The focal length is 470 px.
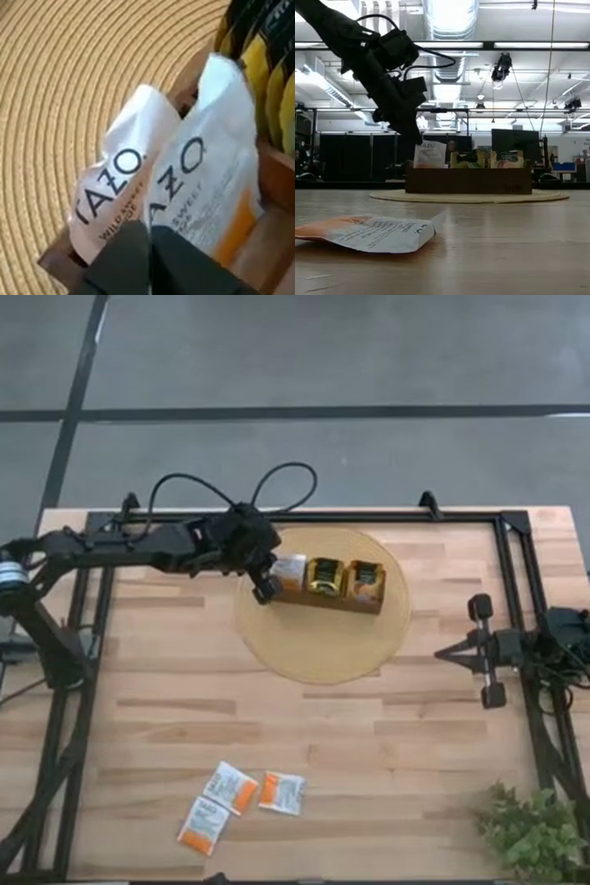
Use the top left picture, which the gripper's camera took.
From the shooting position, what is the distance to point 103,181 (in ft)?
0.442

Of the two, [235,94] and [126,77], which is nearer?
[235,94]

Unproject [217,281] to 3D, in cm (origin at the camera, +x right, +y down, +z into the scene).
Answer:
(1.1, 2.2, 7.6)

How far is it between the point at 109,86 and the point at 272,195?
98 millimetres

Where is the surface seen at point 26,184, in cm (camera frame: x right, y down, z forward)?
(-5.9, 1.8, 22.2)

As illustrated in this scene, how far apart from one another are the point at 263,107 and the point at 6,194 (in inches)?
4.95

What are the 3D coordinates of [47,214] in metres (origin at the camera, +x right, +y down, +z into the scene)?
(-0.047, 0.032, 0.216)

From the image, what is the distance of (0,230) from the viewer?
0.707ft

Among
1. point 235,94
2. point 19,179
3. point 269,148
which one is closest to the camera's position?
point 235,94

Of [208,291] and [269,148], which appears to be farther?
[269,148]

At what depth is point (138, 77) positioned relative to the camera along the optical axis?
24.0 centimetres

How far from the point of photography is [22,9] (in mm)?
255

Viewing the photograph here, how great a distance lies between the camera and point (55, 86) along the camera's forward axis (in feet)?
0.784

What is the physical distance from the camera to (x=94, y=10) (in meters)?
0.256

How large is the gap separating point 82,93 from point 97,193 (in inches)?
4.42

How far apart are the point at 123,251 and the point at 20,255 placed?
5.44 inches

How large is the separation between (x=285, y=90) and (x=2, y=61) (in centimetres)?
14.8

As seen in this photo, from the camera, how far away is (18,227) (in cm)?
21.5

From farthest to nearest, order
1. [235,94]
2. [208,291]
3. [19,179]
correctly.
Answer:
[19,179] > [235,94] > [208,291]

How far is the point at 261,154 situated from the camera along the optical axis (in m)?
0.177

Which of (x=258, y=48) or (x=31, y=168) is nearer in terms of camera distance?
(x=258, y=48)

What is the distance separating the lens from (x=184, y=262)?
0.084 m

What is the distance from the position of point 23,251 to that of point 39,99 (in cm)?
7.7
